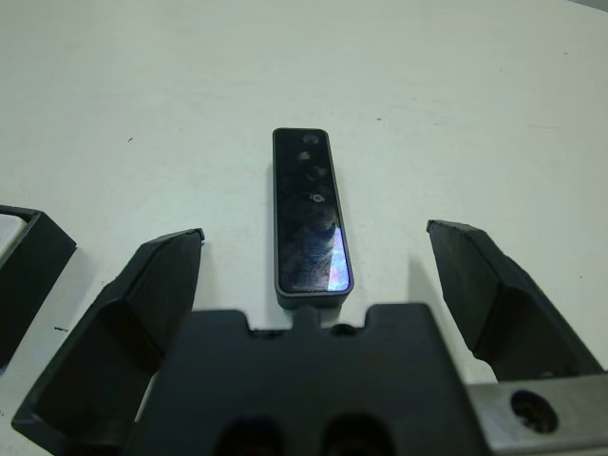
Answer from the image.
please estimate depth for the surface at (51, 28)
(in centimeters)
21.2 cm, roughly.
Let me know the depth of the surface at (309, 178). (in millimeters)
Close to 122 mm.
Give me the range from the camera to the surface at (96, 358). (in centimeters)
It's about 6.5 cm away.
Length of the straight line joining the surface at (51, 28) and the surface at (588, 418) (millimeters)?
It comes to 364 mm.
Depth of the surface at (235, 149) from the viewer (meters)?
That's 0.152 m.
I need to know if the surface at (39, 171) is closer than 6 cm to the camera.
No
